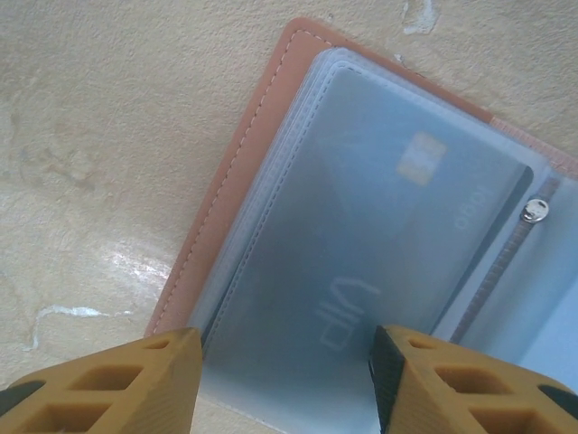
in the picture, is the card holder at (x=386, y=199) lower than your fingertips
no
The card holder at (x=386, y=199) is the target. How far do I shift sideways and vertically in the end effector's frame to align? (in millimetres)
23 millimetres to the right / 37 millimetres up
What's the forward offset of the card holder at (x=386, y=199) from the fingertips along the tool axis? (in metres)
about 0.011 metres
